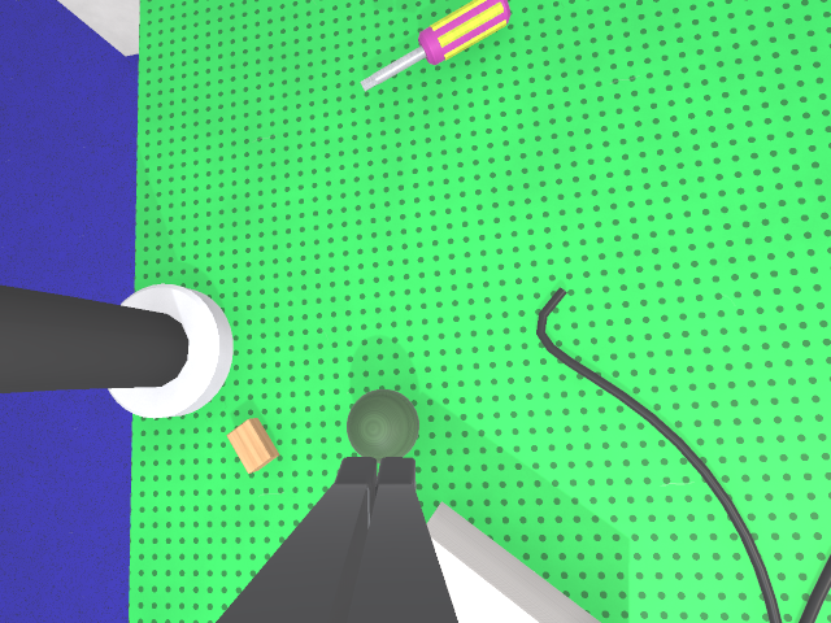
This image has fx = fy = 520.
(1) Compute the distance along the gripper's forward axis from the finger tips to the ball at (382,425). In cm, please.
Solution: 14.3 cm.
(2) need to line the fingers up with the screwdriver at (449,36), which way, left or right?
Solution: Right.
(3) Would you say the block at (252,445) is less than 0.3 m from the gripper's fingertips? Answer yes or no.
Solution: Yes.
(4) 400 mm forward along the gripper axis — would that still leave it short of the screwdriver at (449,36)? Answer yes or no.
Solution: No.
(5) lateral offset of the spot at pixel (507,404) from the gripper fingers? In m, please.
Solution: 0.061 m right.
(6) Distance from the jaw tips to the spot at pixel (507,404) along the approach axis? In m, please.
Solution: 0.175 m.
